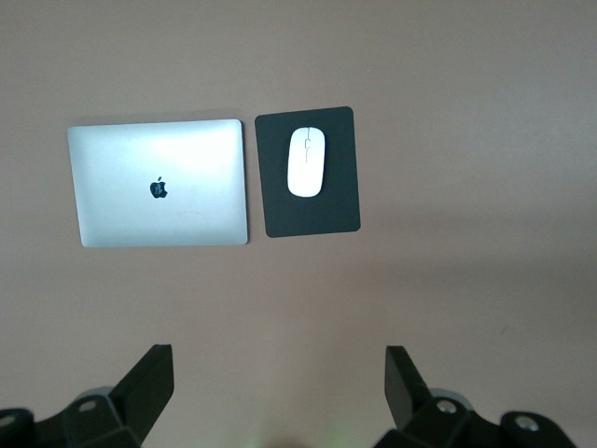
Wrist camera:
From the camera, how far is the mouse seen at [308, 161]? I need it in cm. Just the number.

59.0

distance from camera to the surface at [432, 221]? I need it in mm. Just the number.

618

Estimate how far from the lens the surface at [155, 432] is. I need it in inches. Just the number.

27.9

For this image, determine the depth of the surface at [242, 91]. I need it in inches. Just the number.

23.6

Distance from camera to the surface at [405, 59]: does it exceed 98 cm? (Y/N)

N

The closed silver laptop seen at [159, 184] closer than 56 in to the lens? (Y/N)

Y

